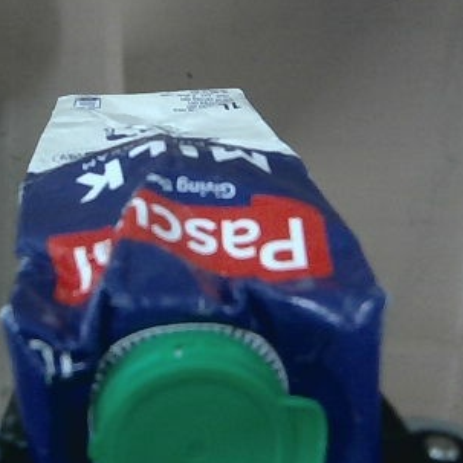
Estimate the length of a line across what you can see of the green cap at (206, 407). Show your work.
True size ~ 3.6 cm
Edge pixels: (92, 407), (320, 407)
Apparent size = 320 - 92 = 228 px
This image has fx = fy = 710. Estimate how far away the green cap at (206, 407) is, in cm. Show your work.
Depth = focal length * true size / apparent size = 710 * 3.6 / 228 = 11.2 cm
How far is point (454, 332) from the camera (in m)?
0.370
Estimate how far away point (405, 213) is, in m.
0.356
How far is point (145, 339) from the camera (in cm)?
11.2
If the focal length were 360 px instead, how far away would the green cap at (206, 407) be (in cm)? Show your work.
Depth = focal length * true size / apparent size = 360 * 3.6 / 228 = 5.7 cm
